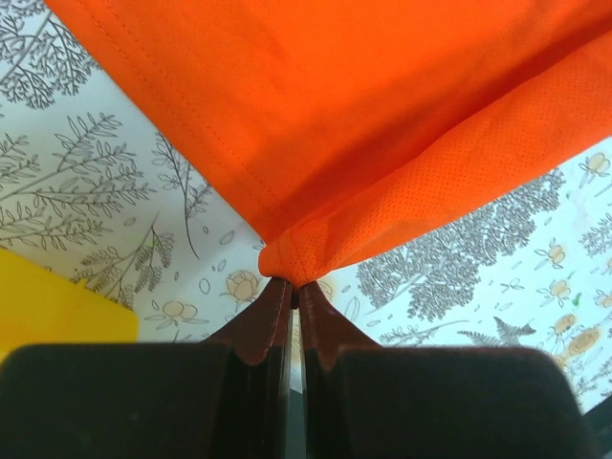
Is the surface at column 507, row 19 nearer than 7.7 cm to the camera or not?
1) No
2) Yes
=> 1
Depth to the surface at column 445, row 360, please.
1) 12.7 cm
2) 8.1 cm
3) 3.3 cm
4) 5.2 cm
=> 3
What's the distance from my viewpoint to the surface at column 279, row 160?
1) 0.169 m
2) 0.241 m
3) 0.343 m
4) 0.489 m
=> 1
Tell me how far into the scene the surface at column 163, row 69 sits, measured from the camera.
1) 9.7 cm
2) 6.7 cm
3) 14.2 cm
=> 3
